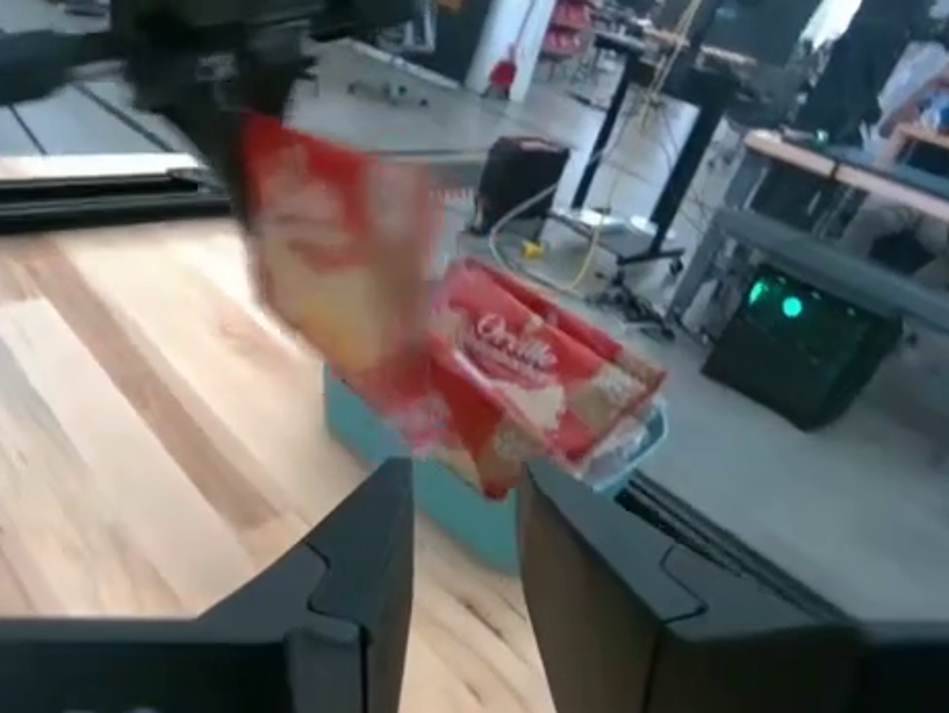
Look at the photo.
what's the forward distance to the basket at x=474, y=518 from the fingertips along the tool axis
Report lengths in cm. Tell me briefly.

22.0 cm along the approach axis.

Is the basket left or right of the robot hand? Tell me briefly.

Going by the photo, right.

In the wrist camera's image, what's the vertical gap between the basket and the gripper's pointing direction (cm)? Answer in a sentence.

Go 14.7 cm down.

